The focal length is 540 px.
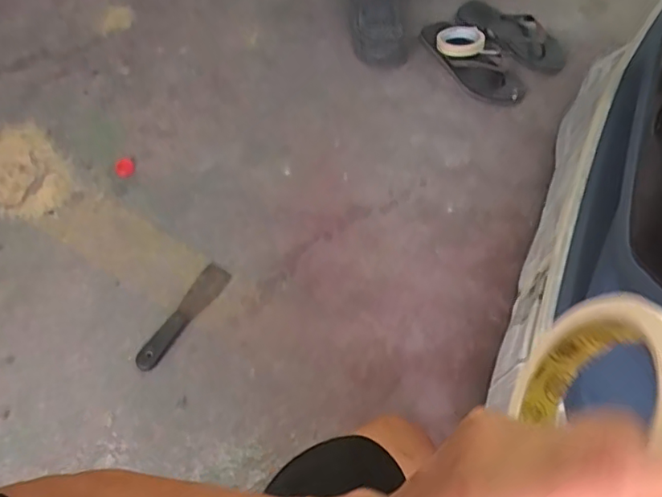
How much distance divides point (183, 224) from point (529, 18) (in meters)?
0.884

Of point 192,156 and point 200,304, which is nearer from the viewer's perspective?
point 200,304

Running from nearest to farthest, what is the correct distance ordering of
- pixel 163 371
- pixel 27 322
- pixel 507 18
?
pixel 163 371 → pixel 27 322 → pixel 507 18

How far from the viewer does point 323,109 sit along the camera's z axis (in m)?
1.054

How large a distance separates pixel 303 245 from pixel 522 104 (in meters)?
0.548

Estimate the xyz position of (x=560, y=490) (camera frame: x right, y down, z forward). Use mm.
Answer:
(70, 74, 165)

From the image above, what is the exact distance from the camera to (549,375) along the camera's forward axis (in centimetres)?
26.5

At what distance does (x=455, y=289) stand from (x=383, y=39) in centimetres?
59.7

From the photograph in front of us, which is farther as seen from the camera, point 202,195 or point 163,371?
point 202,195

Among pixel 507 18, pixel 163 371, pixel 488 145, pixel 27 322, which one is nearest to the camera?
pixel 163 371

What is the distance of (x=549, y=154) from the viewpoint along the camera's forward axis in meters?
0.966

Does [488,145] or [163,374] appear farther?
[488,145]

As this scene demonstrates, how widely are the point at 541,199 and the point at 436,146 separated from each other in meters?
0.220

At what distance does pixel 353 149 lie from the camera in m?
1.030

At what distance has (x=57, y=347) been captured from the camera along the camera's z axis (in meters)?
0.904

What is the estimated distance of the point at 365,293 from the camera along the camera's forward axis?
0.875 metres

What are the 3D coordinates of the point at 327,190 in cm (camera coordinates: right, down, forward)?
(-0.7, -10.4, 98.3)

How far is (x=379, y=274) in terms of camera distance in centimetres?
88.7

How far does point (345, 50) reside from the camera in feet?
3.752

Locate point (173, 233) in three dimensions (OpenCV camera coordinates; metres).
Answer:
(-0.287, -0.027, 0.988)

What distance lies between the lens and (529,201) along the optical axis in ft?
3.107

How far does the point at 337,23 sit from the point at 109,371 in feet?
2.750

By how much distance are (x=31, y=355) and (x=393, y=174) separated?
2.303 ft
